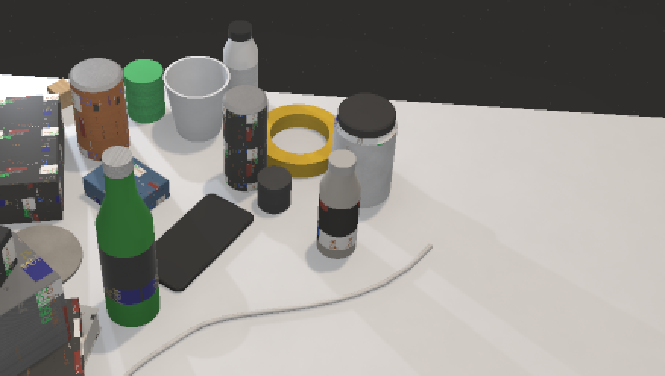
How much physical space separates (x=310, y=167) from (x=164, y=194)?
0.602ft

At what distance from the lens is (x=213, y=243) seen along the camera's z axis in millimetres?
1321

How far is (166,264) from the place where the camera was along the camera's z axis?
50.96 inches

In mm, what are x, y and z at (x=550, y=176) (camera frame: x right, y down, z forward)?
(271, -15, 1441)

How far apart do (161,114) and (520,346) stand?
1.815 feet

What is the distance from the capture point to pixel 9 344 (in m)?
1.072

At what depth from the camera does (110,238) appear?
1141 millimetres

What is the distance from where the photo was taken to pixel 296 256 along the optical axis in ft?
4.344

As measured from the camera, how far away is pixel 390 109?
1319mm

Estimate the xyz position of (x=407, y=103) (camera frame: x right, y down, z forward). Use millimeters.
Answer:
(100, -113, 1528)

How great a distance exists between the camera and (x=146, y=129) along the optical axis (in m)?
1.467

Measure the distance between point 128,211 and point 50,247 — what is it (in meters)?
0.224

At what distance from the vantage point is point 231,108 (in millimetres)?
1304

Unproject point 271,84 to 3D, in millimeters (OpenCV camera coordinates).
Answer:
(-149, -252, 2740)

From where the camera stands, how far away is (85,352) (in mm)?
1198
